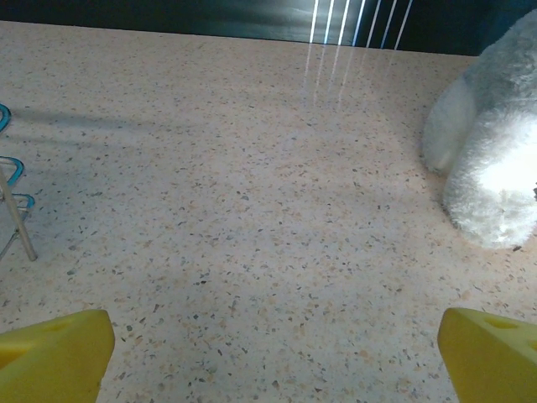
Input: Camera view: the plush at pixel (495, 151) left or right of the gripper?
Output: right
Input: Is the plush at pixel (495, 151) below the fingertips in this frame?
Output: no
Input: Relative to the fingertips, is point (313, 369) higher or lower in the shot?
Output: lower
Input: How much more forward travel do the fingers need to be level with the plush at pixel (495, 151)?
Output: 0.118 m
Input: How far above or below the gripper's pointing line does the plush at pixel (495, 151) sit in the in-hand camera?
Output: up by 0.016 m
